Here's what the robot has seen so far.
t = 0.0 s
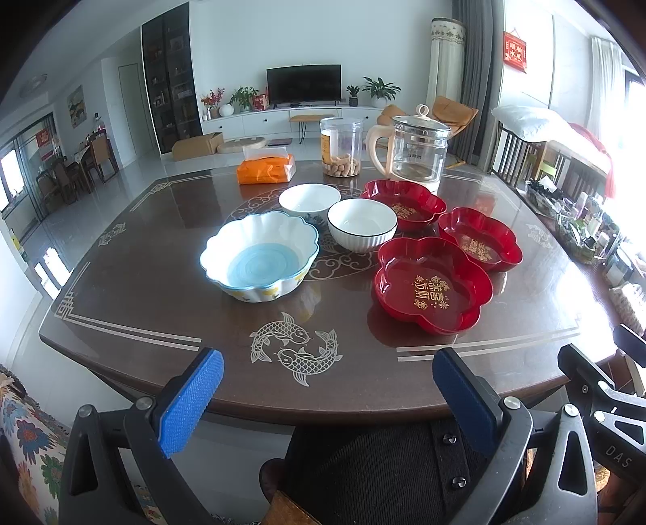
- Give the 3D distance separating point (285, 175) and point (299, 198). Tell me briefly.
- Straight line: 6.9 in.
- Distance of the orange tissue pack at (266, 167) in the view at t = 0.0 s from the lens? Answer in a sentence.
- The depth is 23.2 in.
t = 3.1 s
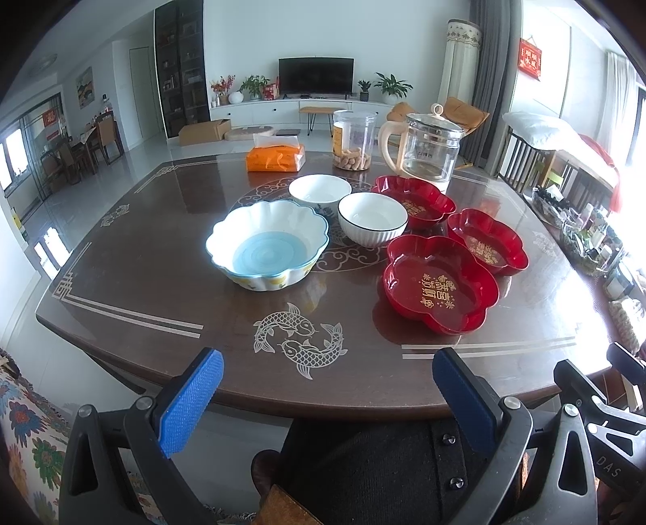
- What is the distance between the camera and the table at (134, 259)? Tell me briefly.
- Close to 14.8 in.
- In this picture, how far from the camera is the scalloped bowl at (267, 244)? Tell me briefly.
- Roughly 15.3 in.
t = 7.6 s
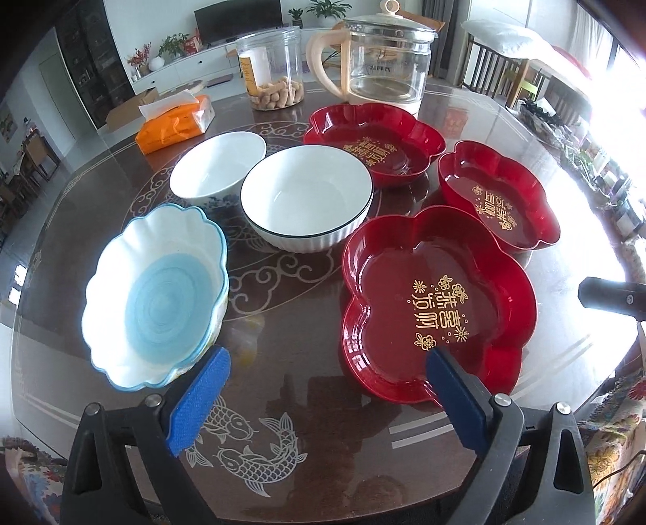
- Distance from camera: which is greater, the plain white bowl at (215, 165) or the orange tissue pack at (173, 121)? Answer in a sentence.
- The orange tissue pack is deeper.
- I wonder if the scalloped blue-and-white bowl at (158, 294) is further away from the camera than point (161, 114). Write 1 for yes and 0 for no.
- 0
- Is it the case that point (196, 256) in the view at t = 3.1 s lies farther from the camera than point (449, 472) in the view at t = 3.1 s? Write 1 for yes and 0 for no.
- 1
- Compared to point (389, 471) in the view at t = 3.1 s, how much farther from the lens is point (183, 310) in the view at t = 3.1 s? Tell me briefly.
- Around 4.5 in, I think.
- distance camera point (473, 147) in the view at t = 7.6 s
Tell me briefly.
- 10.3 in or so.
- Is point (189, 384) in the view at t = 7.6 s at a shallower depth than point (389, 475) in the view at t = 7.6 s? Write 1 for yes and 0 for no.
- 1
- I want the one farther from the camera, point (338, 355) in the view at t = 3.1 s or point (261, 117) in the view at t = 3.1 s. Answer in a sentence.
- It's point (261, 117) in the view at t = 3.1 s.
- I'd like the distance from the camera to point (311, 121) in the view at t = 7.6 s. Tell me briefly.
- About 10.8 in.
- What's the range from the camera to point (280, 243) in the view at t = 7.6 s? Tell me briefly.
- Looks like 7.4 in.
